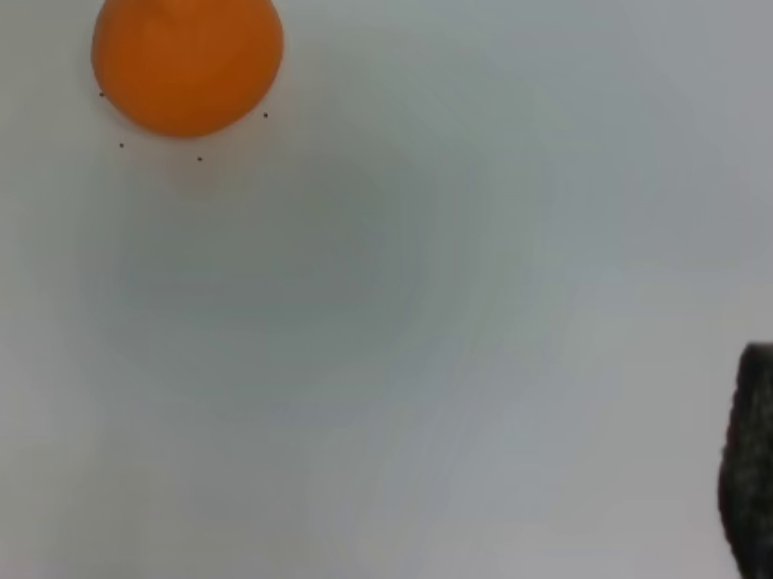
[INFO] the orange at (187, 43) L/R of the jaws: Left.
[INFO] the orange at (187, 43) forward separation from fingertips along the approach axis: 13 inches.
